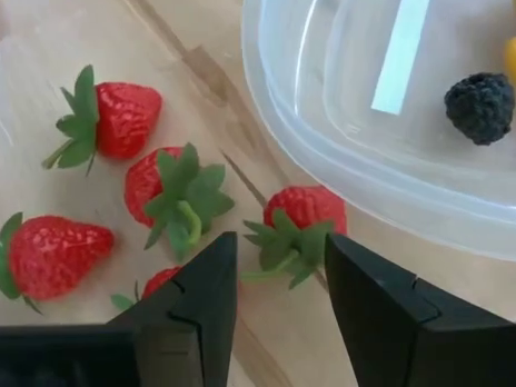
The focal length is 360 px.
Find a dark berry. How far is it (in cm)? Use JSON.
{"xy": [480, 107], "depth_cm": 13.5}
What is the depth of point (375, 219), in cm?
14.9
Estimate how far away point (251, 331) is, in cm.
14.2
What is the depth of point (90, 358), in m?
0.035
